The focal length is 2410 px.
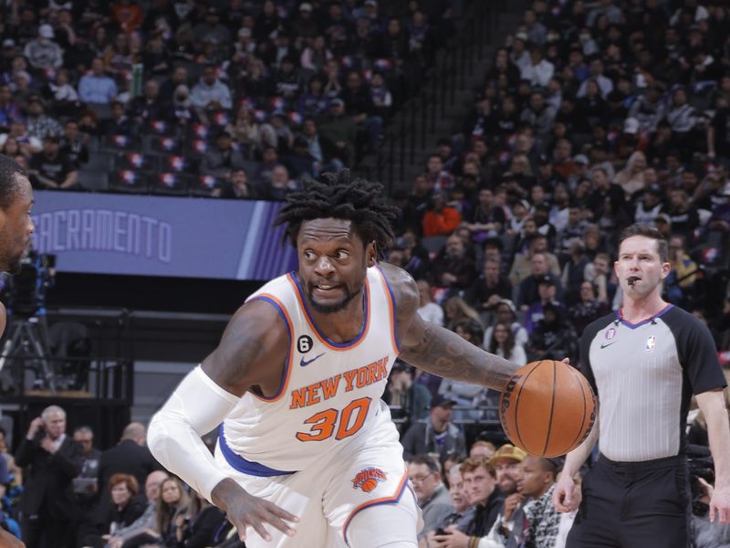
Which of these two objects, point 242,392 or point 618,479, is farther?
point 618,479

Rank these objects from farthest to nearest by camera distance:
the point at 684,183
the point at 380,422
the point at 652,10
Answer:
the point at 652,10, the point at 684,183, the point at 380,422

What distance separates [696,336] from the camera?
1032 cm

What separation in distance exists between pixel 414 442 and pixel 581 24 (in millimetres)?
17817

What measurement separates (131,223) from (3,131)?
2.51 meters

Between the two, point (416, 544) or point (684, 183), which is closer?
point (416, 544)

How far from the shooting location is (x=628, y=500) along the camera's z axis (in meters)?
10.3

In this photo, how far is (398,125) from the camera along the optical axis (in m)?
37.3

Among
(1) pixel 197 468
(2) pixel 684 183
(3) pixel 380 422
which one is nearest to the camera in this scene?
(1) pixel 197 468

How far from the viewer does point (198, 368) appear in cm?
848

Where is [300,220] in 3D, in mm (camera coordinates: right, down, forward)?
(-246, -204, 9214)

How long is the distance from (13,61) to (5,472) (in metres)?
15.1

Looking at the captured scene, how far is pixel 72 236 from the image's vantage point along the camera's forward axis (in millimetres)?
30288

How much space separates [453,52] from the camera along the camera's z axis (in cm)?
3701

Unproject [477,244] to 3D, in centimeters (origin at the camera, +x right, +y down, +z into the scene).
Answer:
(134, -35, 2859)

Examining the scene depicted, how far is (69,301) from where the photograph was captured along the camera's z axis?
103ft

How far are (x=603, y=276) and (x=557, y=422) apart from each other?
15016 mm

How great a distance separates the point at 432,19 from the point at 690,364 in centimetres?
2955

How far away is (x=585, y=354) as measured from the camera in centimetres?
1120

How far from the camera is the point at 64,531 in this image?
72.7 feet

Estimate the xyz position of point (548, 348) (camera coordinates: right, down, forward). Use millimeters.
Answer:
(1786, 722, 23364)

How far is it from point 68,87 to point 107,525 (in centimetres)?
1418

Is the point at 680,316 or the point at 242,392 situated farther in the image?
the point at 680,316
